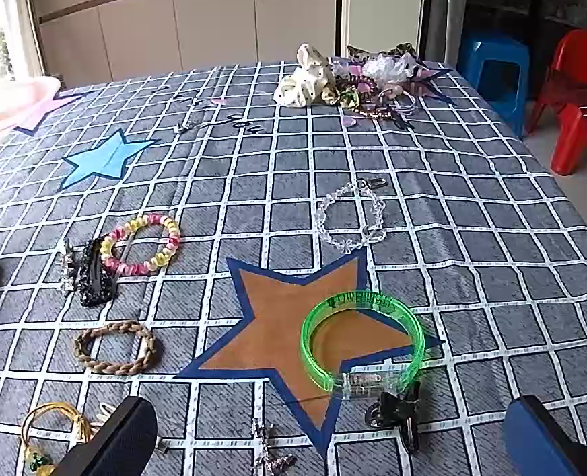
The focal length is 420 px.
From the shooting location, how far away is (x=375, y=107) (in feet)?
1.645

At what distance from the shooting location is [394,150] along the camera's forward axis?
1.386 ft

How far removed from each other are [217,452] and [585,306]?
0.919 feet

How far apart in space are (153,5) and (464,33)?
114.4 cm

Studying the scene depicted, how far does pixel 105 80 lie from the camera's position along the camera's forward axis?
1.425 metres

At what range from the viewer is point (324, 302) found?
10.31 inches

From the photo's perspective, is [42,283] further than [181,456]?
Yes

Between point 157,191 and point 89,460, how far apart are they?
338 millimetres

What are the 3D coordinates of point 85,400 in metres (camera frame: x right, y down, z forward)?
(-0.135, 0.099, 0.226)

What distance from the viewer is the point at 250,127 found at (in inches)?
18.80

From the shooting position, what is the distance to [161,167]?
0.418m

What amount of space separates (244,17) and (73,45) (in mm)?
657

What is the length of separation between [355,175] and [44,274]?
0.974 ft

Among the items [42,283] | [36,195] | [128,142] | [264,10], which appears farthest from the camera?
[264,10]

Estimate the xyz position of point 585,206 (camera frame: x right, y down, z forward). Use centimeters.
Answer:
(104.5, -14.3, 122.9)

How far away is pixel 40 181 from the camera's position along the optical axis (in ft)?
1.408

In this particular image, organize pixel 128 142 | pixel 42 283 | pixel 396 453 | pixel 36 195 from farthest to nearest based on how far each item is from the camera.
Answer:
pixel 128 142, pixel 36 195, pixel 42 283, pixel 396 453

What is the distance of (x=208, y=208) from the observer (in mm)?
360

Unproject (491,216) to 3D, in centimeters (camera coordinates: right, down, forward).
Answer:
(17.7, -2.2, 34.4)

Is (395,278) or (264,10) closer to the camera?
(395,278)

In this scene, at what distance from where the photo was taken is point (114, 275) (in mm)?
304

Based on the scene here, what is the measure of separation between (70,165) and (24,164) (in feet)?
0.318
